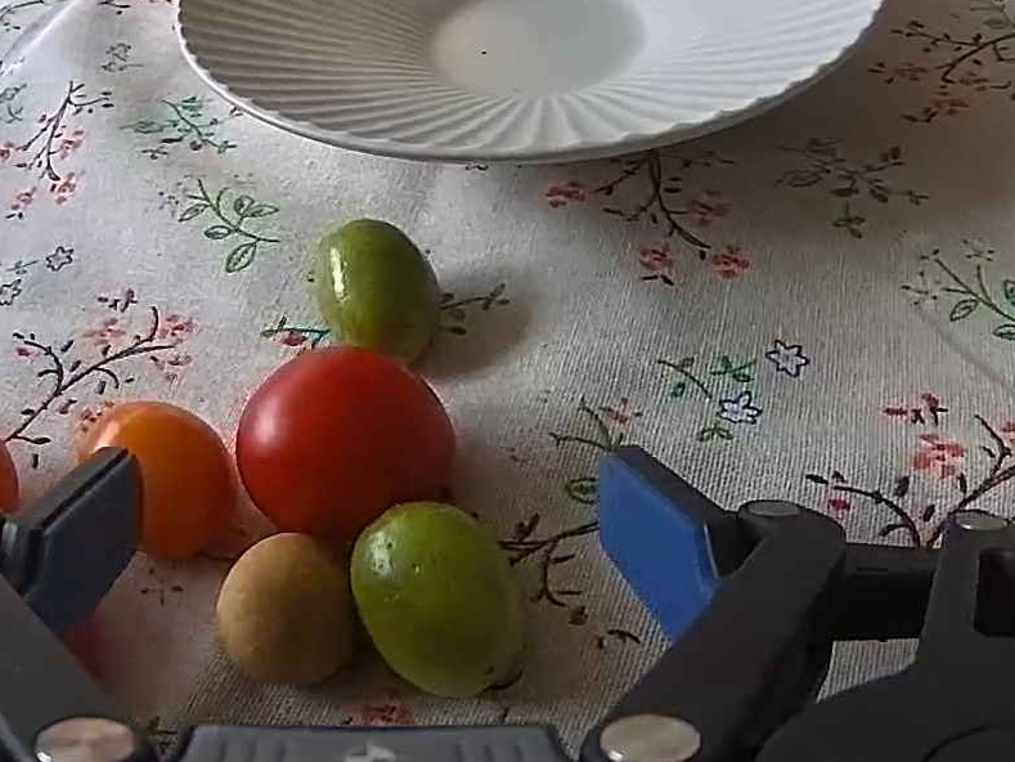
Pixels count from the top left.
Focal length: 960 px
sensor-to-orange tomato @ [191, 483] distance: 177mm
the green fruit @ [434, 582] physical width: 25mm
